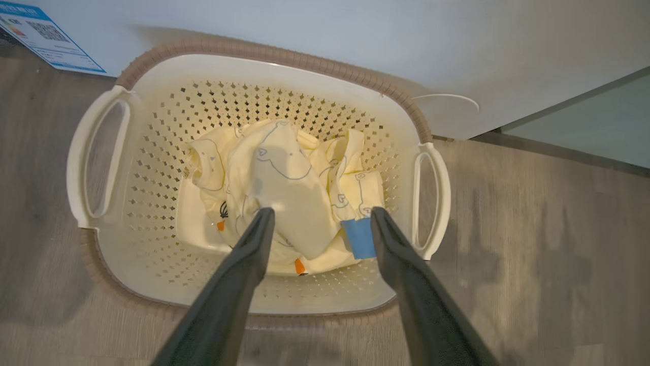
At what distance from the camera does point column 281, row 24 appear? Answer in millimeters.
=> It's 204 mm away.
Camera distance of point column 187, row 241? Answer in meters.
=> It's 0.28 m away.
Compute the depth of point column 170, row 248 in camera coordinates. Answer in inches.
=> Close to 10 in.
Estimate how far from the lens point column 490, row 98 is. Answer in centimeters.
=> Maybe 28 cm.
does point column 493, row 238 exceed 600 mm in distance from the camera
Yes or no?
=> No.
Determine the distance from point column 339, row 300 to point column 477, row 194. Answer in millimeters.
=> My estimate is 363 mm.
